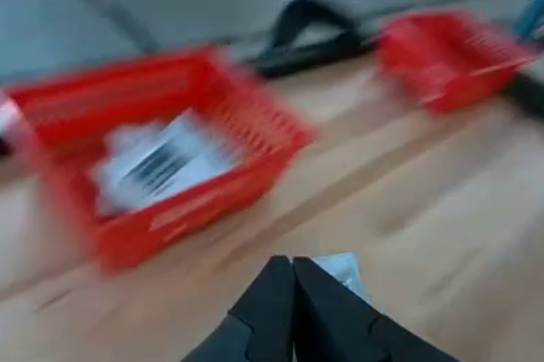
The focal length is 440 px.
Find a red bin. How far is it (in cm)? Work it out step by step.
Location: (54, 115)
Edges: (117, 62), (204, 224)
Span in the image = √((204 − 117)² + (224 − 62)²) = 184 px
Physical span ≈ 11.7 cm
Depth = focal length × physical span / span in the image = 440 × 11.7 / 184 = 28.0 cm
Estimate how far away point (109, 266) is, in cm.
22.9
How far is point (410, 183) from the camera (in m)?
0.356
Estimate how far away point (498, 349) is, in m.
0.262
